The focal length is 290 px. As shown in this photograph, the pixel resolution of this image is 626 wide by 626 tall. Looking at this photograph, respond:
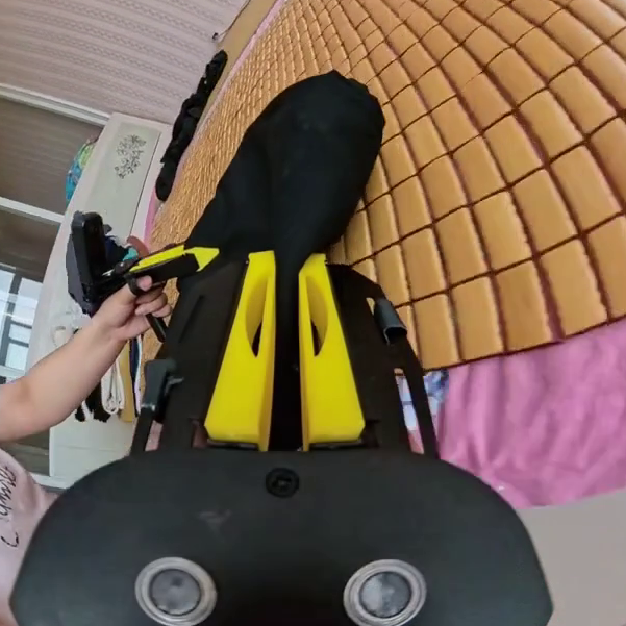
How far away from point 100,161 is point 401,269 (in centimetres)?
185.7

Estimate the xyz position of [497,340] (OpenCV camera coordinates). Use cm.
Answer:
(8.6, 1.6, 12.5)

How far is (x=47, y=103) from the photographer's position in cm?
101.8

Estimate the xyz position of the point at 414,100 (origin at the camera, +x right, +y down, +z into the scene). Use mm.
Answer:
(77, -145, 165)

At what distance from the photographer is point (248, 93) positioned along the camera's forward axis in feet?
1.575

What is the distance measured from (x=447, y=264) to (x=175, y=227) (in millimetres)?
837

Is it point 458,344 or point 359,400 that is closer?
point 359,400

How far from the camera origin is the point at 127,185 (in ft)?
4.359

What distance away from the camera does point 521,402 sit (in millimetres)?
115

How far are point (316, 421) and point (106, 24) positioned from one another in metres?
1.984

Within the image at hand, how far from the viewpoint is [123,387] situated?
87.6cm

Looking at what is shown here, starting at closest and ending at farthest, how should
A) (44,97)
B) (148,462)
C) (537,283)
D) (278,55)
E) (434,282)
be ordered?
(148,462) → (537,283) → (434,282) → (278,55) → (44,97)

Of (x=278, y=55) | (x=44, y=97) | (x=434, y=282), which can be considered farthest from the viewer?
(x=44, y=97)

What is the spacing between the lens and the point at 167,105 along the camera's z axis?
1.392 metres

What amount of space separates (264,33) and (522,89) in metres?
0.718

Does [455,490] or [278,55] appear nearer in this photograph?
[455,490]

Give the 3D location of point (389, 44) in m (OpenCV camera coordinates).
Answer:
(0.076, -0.229, 0.181)

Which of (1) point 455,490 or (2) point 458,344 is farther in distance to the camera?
(2) point 458,344

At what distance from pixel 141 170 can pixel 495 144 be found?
6.003ft

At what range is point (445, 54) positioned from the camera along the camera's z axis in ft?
0.461

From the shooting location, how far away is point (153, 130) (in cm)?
144.3

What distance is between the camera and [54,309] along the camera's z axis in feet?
3.547

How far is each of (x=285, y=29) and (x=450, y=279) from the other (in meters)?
0.582
